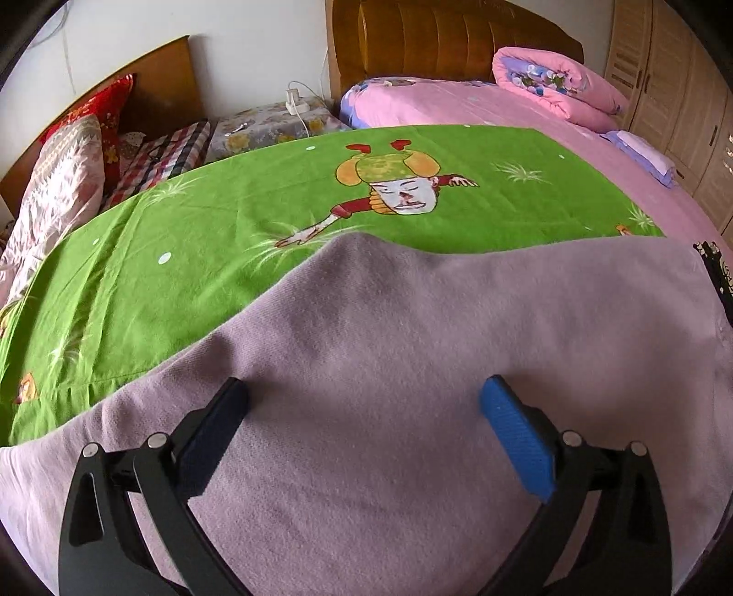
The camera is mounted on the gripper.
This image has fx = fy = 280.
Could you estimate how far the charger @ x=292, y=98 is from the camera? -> about 89.5 centimetres
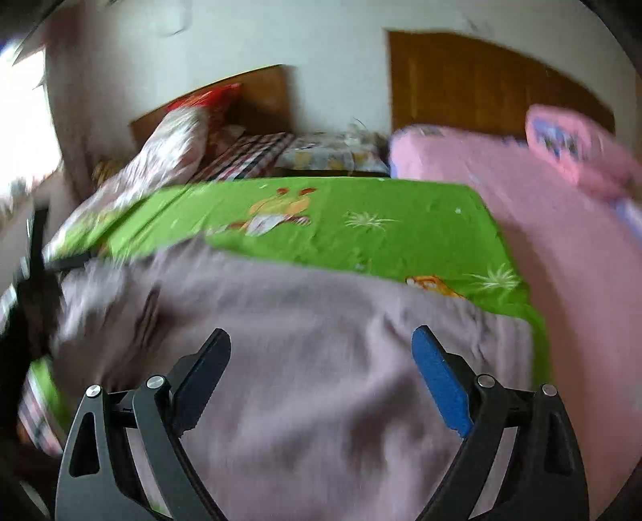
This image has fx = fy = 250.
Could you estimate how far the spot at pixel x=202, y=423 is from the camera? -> about 15.8 centimetres
